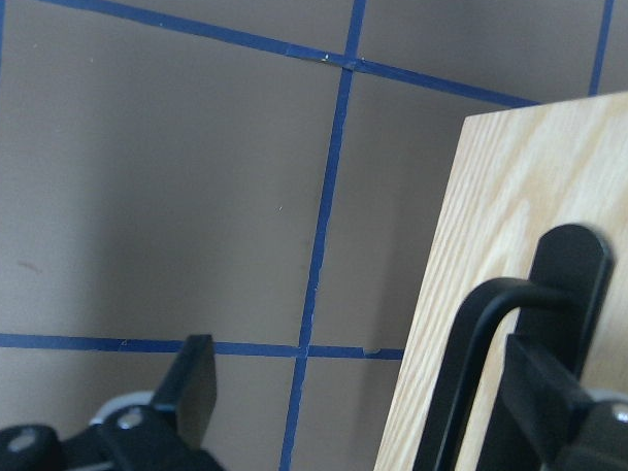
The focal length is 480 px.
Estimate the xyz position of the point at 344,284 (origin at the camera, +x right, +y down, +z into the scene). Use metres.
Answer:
(0.026, 0.041, 0.403)

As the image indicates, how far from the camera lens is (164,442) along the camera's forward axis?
9.3 cm

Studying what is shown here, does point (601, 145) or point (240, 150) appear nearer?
point (601, 145)

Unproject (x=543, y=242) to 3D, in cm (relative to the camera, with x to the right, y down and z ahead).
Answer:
(8.1, 0.3, 16.8)

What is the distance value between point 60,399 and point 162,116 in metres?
0.221

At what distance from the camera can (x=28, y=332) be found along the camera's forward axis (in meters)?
0.347

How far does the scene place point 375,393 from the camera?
1.399ft

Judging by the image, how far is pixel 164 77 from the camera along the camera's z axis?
343 millimetres

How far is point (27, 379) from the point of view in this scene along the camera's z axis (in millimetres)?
352

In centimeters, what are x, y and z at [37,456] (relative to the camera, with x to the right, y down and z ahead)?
(-5.1, 4.1, 9.0)

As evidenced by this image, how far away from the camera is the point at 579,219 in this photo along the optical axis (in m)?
0.163

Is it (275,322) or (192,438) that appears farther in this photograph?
(275,322)

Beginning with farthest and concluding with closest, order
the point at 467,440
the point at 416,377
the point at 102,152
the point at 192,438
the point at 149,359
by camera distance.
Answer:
the point at 149,359
the point at 102,152
the point at 416,377
the point at 467,440
the point at 192,438

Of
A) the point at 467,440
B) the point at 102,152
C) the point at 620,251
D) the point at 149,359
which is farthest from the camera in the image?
the point at 149,359

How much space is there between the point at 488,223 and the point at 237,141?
213 millimetres

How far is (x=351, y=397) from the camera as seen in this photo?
421 mm

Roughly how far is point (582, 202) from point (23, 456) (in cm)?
17.1

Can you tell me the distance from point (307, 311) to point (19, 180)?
22.9cm

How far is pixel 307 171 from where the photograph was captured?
379 millimetres

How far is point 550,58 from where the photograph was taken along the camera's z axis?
0.417 metres

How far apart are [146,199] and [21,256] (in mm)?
92

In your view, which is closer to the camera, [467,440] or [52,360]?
[467,440]

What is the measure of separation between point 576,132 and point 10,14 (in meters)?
0.341
